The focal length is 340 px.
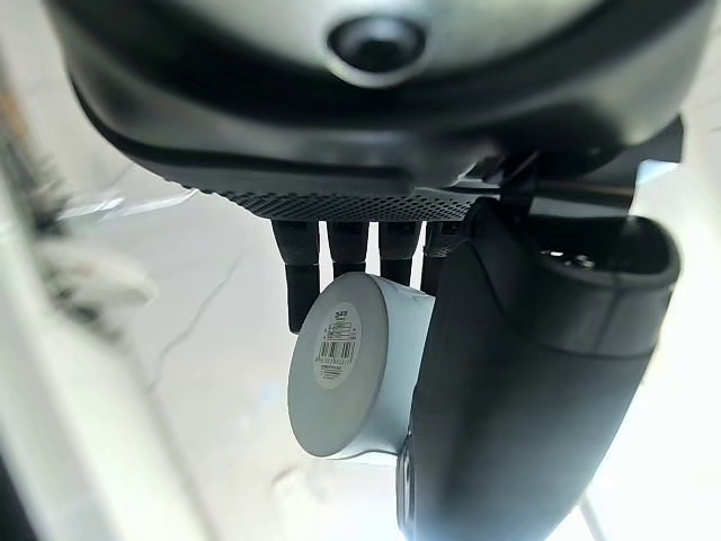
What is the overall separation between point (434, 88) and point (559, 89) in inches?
0.71

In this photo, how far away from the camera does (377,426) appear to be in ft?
0.316

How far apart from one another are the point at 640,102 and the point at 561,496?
0.075m

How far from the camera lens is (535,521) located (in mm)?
73

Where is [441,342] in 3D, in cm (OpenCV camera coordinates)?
(1.5, 1.3, 7.6)

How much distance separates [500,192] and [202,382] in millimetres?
804

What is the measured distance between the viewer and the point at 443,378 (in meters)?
0.075

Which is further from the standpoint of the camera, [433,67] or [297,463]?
[297,463]

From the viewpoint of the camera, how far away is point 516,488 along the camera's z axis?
2.78 inches

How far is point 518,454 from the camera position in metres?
0.069

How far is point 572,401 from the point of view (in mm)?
64

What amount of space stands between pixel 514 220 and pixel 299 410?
0.094 meters

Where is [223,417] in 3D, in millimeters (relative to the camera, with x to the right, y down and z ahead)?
(-324, 283, 733)

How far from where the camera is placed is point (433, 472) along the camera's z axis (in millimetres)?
76

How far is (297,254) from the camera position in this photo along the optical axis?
158 millimetres

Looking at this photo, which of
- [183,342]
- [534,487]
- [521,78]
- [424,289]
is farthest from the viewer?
[183,342]

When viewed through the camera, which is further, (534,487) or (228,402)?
(228,402)

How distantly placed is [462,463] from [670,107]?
2.88 inches

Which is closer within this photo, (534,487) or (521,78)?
(521,78)

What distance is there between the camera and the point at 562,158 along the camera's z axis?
5.8cm

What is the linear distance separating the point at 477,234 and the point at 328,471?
0.883m

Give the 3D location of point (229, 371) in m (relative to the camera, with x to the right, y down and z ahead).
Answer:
(-0.324, 0.191, 0.761)

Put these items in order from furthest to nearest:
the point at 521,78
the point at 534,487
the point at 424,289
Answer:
the point at 424,289 > the point at 534,487 > the point at 521,78
